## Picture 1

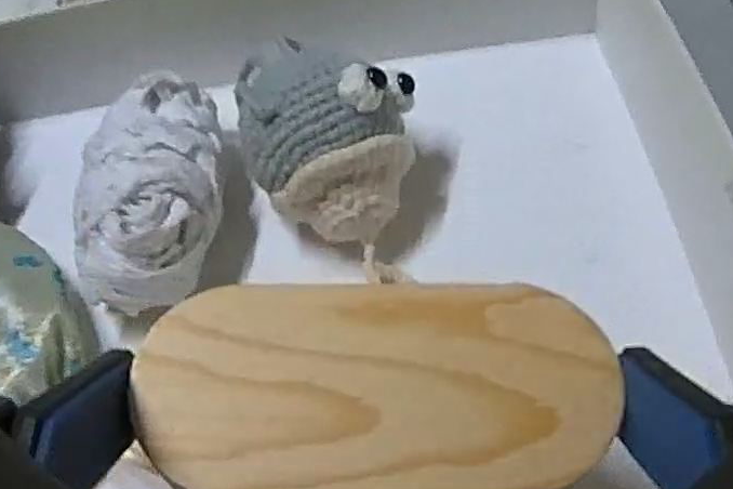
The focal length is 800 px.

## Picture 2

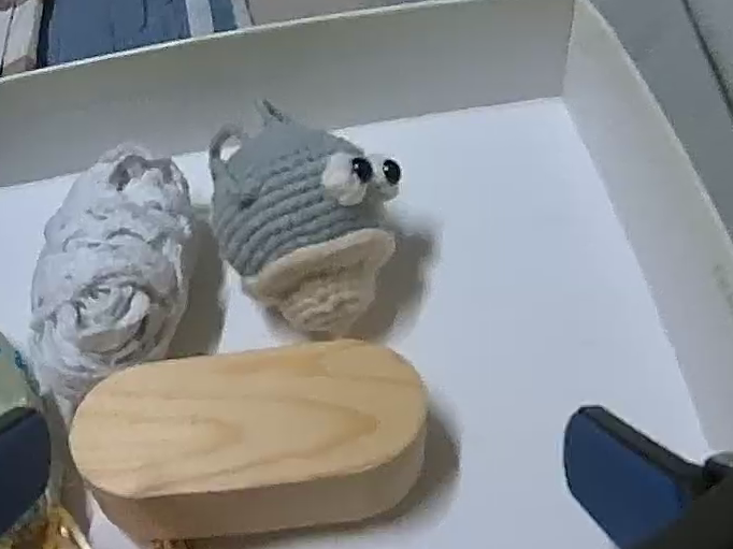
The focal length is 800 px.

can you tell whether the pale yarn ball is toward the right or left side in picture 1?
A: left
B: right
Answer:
A: left
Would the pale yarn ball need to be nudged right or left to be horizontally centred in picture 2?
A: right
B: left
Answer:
A: right
